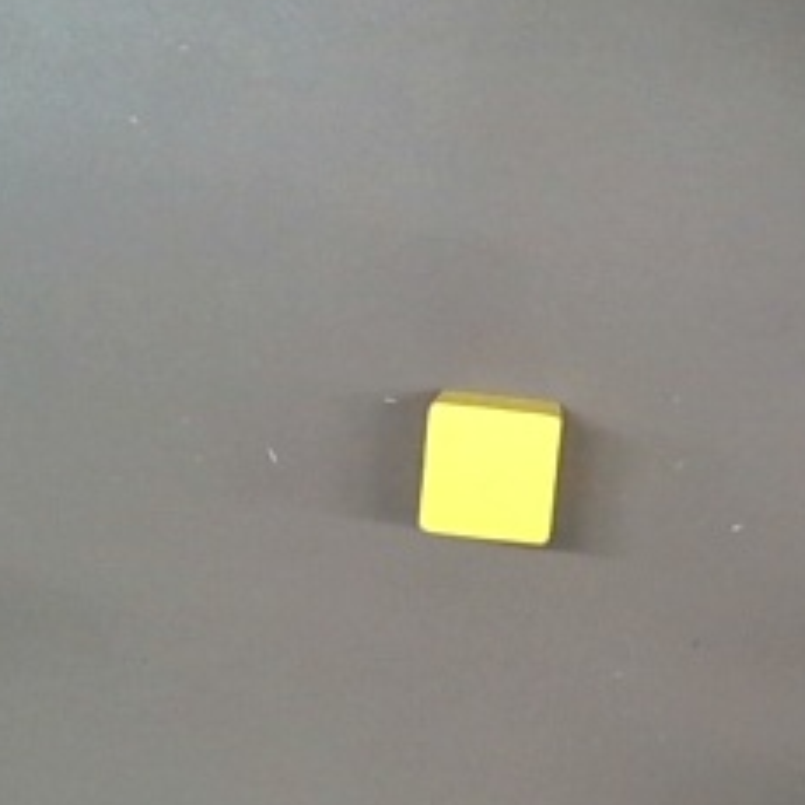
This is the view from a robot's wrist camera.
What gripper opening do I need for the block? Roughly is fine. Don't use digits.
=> five centimetres
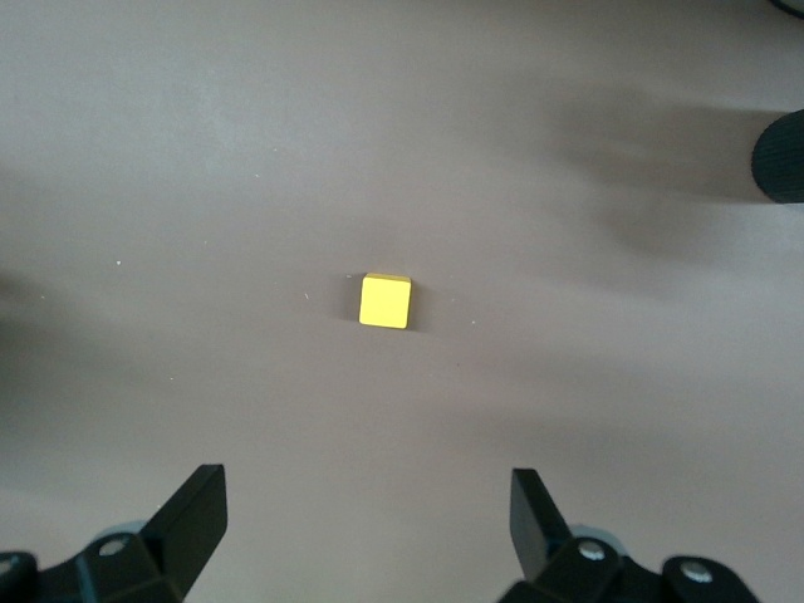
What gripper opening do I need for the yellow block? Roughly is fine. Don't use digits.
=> five centimetres
